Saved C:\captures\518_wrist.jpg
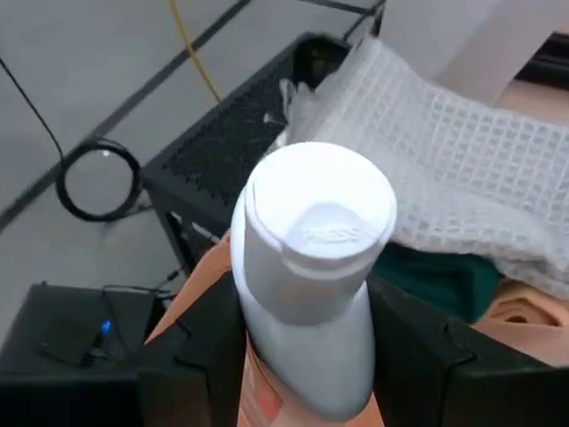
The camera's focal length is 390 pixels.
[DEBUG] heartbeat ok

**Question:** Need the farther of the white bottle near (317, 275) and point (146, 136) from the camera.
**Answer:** Point (146, 136)

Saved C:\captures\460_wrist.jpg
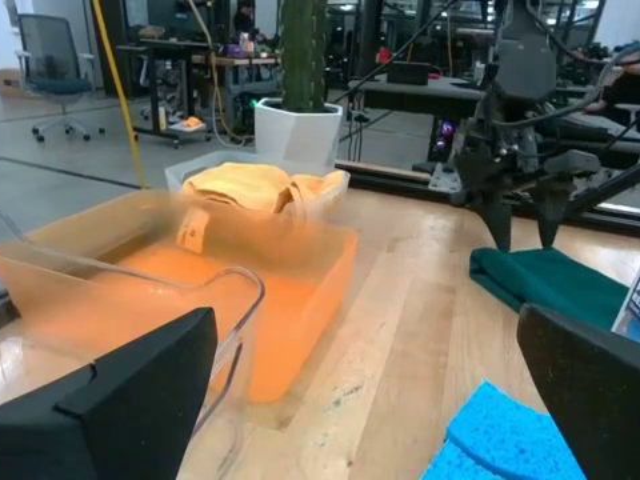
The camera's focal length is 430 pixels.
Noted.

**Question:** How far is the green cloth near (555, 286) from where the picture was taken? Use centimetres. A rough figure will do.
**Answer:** 47 cm

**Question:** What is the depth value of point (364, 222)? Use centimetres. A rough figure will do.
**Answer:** 64 cm

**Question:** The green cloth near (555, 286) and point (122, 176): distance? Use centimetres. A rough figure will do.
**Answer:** 290 cm

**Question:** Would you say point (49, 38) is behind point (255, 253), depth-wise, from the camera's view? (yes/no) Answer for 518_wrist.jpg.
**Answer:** Yes

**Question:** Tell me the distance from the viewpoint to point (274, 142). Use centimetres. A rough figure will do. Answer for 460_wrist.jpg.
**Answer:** 64 cm

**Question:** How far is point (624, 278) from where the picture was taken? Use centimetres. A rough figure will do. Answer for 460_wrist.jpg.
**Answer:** 53 cm

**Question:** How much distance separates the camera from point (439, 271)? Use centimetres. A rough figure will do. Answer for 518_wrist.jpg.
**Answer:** 20 cm

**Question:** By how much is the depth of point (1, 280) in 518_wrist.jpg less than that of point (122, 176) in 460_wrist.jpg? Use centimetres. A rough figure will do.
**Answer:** 174 cm

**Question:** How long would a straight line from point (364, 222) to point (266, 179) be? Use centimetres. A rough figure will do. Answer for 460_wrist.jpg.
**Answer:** 20 cm

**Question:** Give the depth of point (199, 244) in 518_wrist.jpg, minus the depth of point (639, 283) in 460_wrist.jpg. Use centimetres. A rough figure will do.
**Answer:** 51 cm

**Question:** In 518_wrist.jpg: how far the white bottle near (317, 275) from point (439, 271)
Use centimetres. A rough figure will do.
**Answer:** 15 cm

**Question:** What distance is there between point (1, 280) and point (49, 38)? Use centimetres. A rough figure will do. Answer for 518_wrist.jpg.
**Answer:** 144 cm

